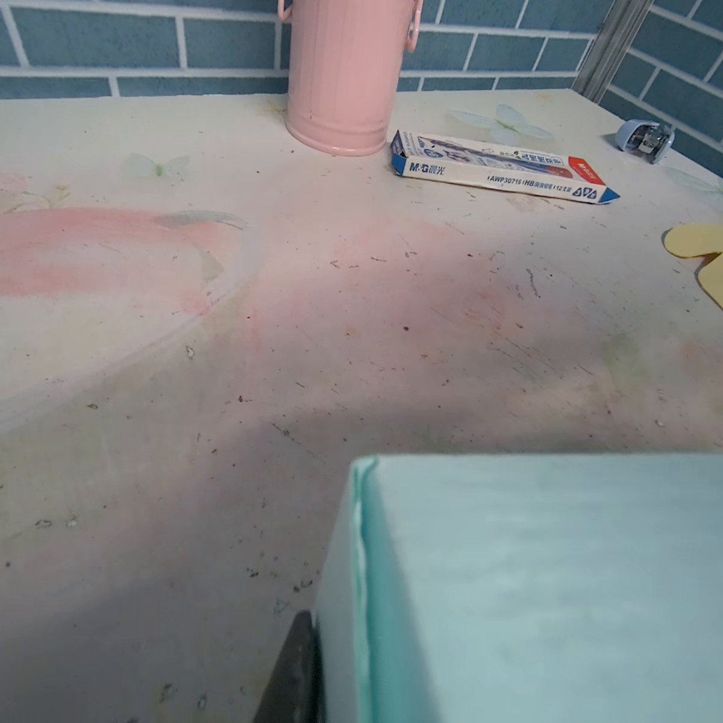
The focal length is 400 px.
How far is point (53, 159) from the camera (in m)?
0.28
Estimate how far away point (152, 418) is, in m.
0.18
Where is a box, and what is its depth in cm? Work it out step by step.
Location: (445, 159)
Endpoints: (391, 151), (604, 182)
Size in pixels = sqrt((604 - 391)^2 + (182 - 151)^2) = 215 px
Physical size: about 19.3 cm
Depth = focal length * physical size / size in pixels = 400 * 19.3 / 215 = 35.9 cm
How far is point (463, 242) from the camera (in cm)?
29.7
